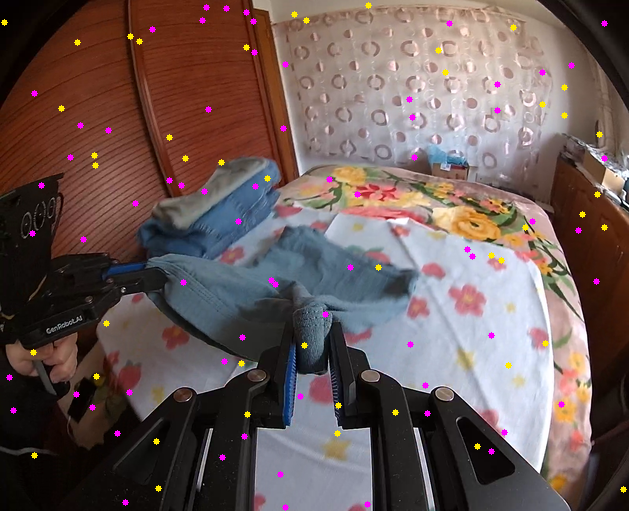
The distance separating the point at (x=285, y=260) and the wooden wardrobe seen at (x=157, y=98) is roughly 915 mm.
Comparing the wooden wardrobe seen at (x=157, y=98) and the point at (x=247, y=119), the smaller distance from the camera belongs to the wooden wardrobe seen at (x=157, y=98).
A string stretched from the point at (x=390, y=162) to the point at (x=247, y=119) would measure 1325 mm.
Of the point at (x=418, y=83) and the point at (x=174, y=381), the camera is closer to the point at (x=174, y=381).
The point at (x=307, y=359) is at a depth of 103 mm.
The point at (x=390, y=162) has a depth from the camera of 1907 mm.
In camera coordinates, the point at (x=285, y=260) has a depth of 350 mm.
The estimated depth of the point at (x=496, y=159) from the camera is 1359 mm.
